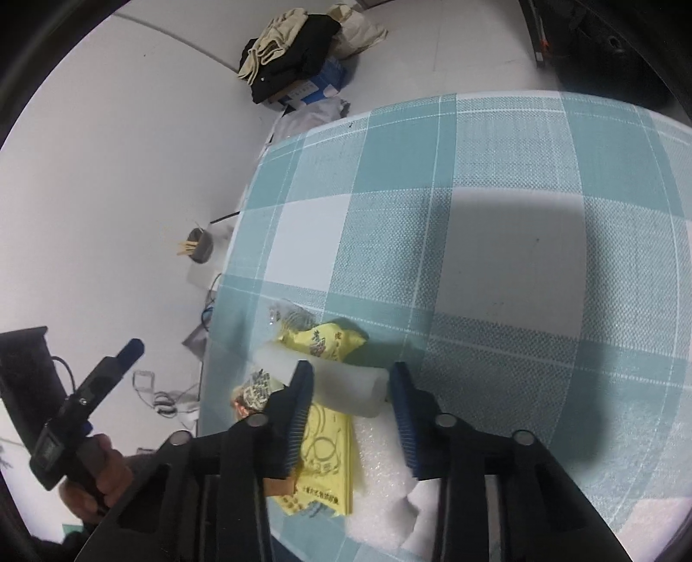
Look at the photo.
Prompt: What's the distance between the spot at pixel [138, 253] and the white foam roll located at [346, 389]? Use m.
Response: about 0.974 metres

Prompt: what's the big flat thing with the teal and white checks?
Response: It's a table surface with a checked covering.

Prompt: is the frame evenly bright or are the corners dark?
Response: The corners are dark, while the middle of the frame is reasonably lit.

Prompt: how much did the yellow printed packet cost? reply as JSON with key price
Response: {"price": "can't tell from the photo"}

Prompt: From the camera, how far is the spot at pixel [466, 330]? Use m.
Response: about 0.116 metres

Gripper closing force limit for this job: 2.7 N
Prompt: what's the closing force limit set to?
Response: The closing force limit is 2.7 N.

